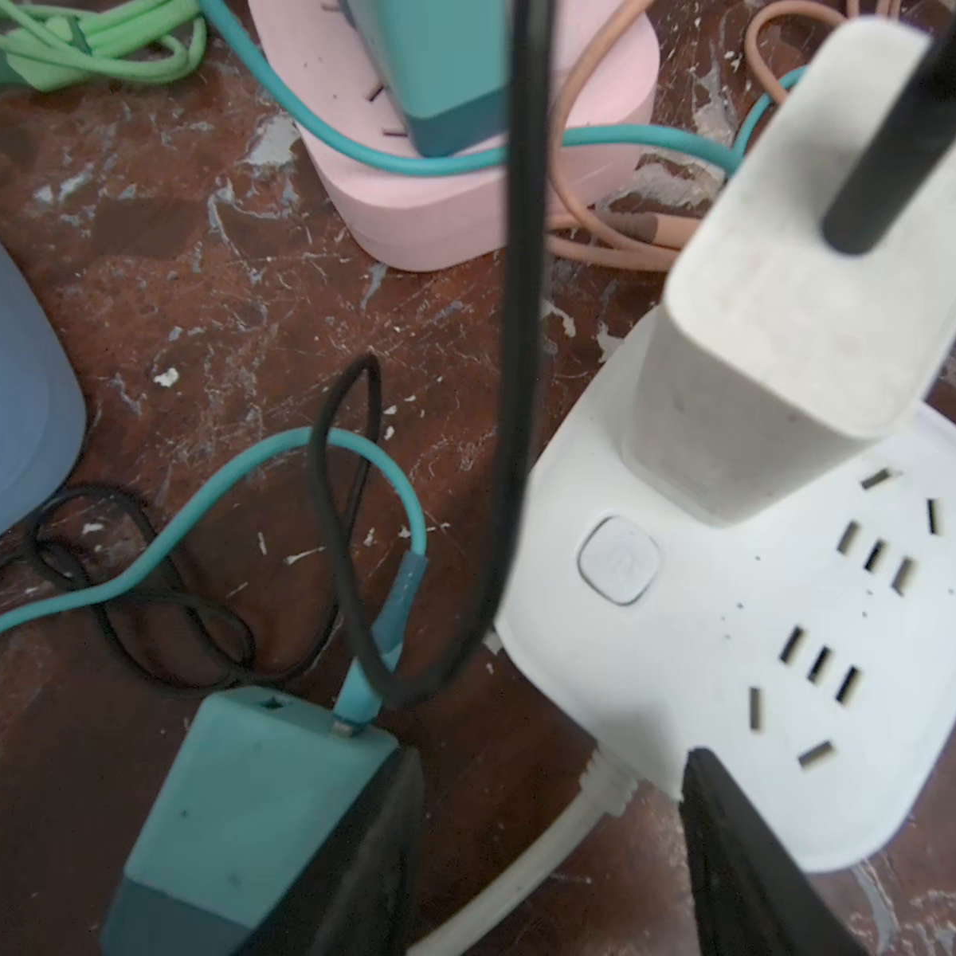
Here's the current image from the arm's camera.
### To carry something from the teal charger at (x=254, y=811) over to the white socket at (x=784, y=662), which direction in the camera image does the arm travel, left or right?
Right.

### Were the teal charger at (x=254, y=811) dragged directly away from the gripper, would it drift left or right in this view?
Left.

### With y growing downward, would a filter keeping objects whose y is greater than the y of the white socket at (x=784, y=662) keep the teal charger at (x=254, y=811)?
Yes.

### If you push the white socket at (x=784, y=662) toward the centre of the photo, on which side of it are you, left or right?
Right.

